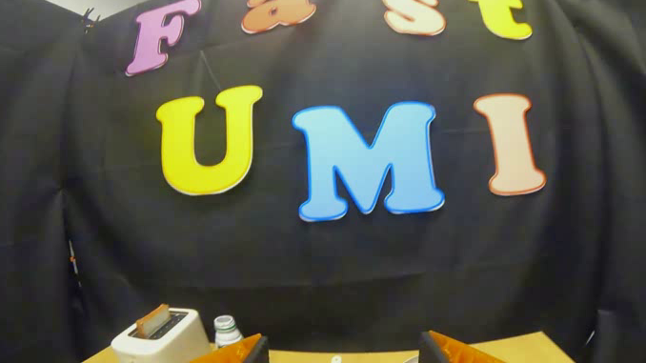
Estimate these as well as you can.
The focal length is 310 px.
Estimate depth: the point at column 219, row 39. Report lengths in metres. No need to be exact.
~0.79 metres
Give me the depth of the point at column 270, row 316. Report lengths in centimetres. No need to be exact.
~72 centimetres
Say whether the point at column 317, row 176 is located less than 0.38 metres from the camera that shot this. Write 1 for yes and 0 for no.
0
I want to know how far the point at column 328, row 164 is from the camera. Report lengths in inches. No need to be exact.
~29 inches
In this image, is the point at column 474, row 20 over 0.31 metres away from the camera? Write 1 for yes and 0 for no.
1
